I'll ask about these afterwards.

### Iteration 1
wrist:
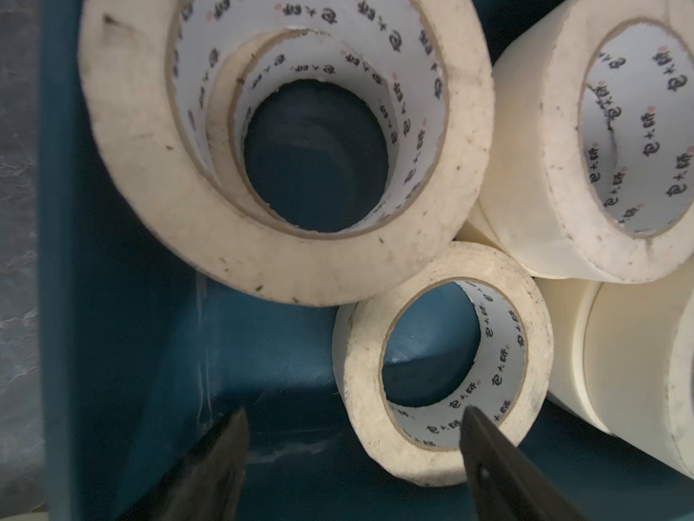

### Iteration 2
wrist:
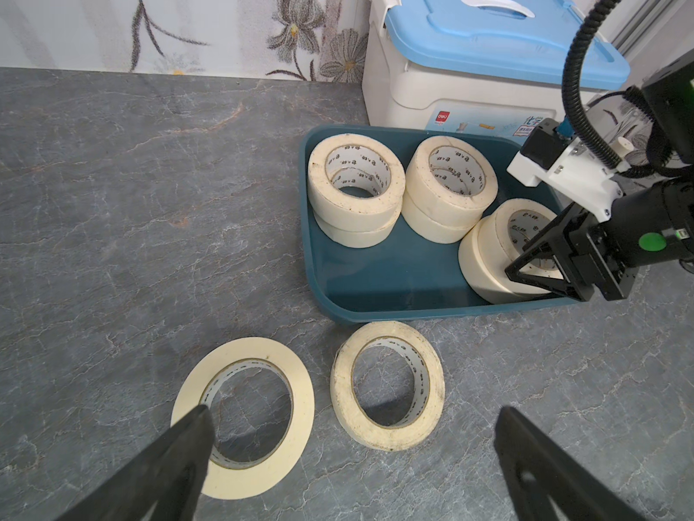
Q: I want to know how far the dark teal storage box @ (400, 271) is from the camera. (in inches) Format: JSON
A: {"value_in": 14.9}
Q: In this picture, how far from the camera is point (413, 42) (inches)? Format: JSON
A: {"value_in": 12.1}
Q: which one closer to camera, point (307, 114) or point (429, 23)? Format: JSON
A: {"value": "point (429, 23)"}
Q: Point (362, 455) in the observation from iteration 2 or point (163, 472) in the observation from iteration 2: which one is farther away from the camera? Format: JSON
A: {"value": "point (362, 455) in the observation from iteration 2"}
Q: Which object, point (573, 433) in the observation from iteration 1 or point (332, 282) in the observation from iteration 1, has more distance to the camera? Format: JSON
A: {"value": "point (573, 433) in the observation from iteration 1"}
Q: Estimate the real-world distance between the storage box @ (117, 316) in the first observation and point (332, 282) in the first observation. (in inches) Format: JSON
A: {"value_in": 2.6}
